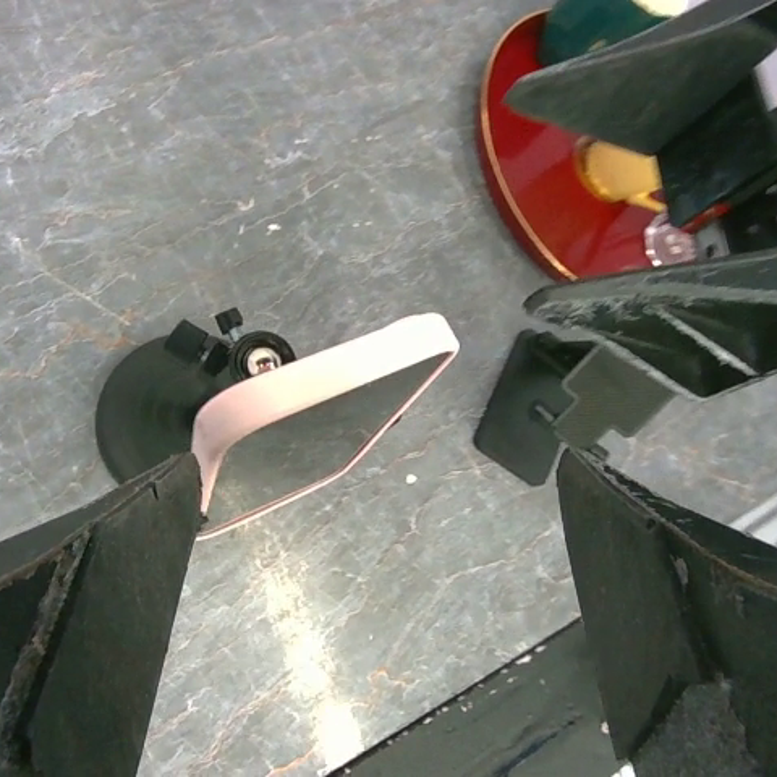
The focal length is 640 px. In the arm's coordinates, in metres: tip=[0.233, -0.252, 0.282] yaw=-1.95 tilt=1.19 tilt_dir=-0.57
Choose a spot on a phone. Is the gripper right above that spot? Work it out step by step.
Phone: at (319, 413)
Spot straight below the gripper: (268, 505)
Error right in the image: about -0.009 m (measured parallel to the ground, though from here the point appears right of the landing spot)
Error up in the image: about 0.017 m
Image right, in the arm's axes = (cos(yaw), sin(yaw)) = (cos(-1.95), sin(-1.95)) = (-0.370, -0.929)
Image up, in the arm's axes = (-sin(yaw), cos(yaw)) = (0.929, -0.370)
Move = error right * image right + error up * image up = -0.009 * (-0.370, -0.929) + 0.017 * (0.929, -0.370) = (0.019, 0.002) m
New position = tip + move = (0.233, -0.252) + (0.019, 0.002) = (0.252, -0.250) m
Distance to move = sqrt(0.019^2 + 0.002^2) = 0.019 m
Lined up (within 0.02 m)? 0.019 < 0.02, so yes
